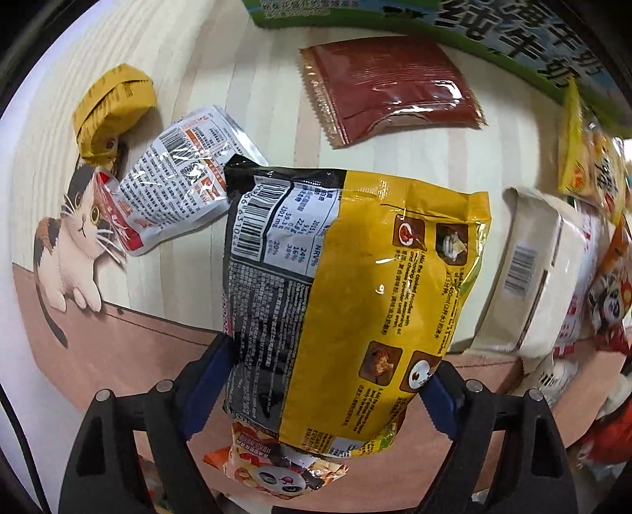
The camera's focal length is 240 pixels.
(1) delta depth point [144, 271] vs point [492, 292] in mm?
Solution: 21
(2) Quick check: how far is point [112, 276] from the yellow noodle packet at [356, 301] in mm?
Solution: 212
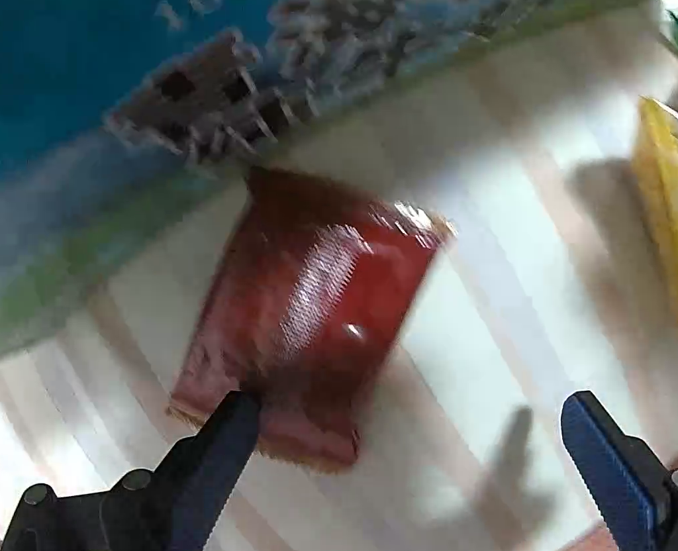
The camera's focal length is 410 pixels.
(3) Quick check: how far is point [447, 379] from the red pack at [310, 310] in mm?
Solution: 51
